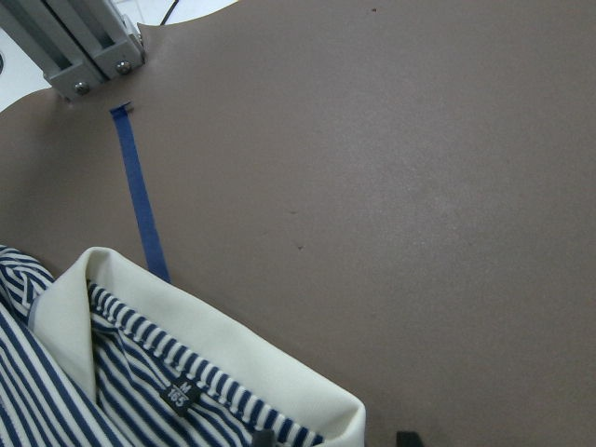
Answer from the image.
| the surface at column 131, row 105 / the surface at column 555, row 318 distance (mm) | 279 |
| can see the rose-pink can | No. |
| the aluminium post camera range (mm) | 285 |
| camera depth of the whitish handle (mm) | Not in this picture. |
